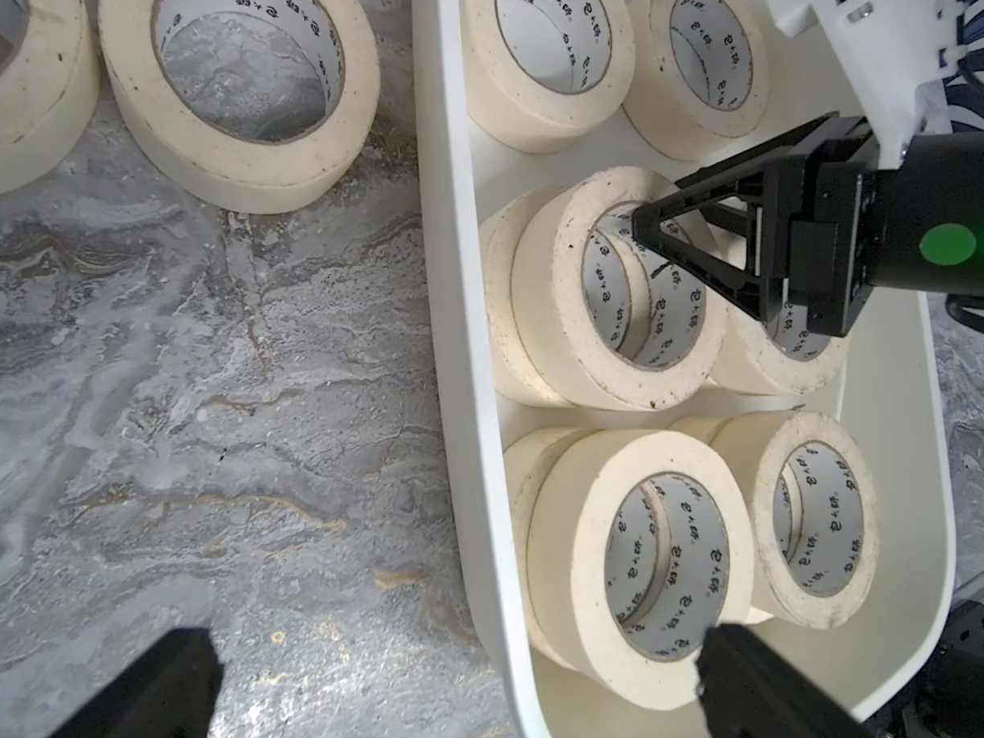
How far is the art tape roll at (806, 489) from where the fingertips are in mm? 329
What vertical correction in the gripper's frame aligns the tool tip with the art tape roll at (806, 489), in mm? down 137
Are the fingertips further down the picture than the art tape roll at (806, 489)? yes
